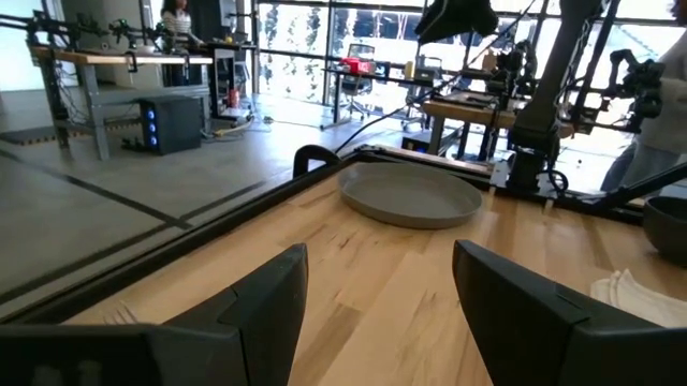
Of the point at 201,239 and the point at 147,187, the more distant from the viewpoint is the point at 147,187.
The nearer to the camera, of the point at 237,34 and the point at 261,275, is the point at 261,275.
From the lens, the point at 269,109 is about 4.96 m away.
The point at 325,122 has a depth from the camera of 4.68 m.
